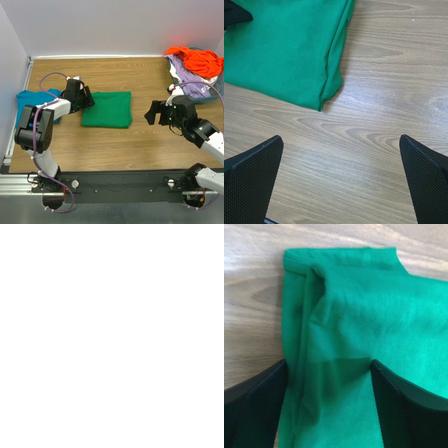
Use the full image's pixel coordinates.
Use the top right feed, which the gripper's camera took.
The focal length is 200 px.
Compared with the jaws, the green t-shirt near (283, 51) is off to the left.
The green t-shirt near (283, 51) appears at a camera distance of 13.5 inches.
